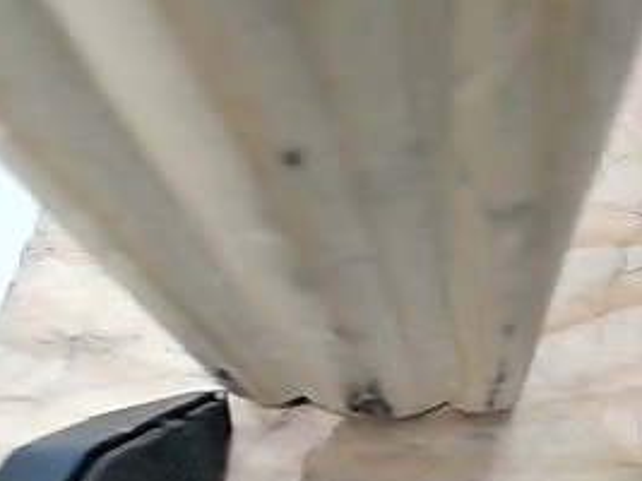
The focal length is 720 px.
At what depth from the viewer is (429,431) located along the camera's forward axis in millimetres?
102

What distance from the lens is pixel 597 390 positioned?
0.104 meters

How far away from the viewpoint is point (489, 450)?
0.100 meters

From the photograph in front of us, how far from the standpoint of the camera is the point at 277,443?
104 millimetres

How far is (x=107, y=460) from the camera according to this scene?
7.5 cm

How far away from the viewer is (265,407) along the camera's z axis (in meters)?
0.107
